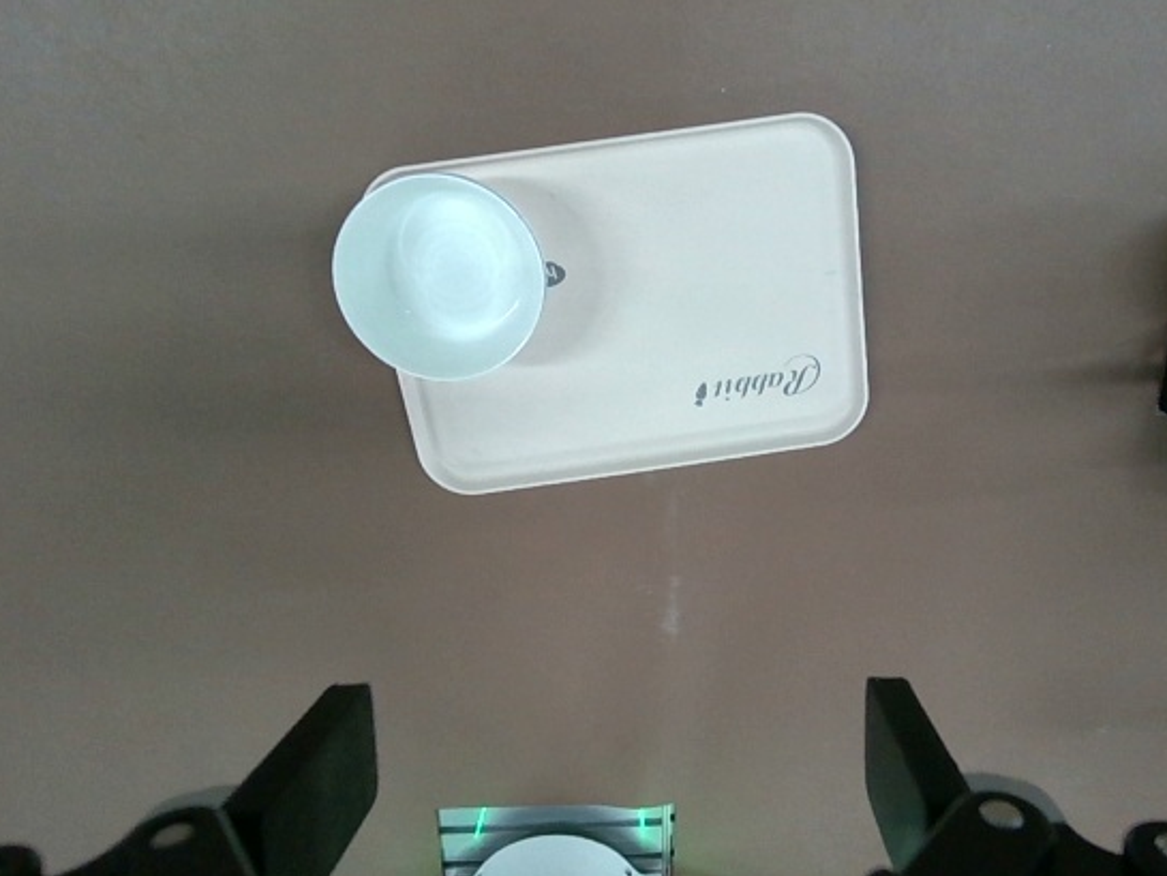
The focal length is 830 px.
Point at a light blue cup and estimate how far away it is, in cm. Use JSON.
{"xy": [440, 270], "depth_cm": 51.0}
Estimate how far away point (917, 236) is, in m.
0.539
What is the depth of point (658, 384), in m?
0.559
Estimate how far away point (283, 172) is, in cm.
50.3
